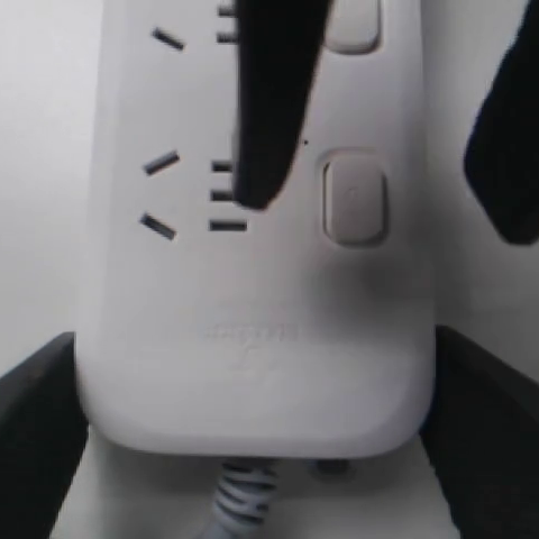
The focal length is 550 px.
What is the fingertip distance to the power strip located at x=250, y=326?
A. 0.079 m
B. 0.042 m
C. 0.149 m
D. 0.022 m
D. 0.022 m

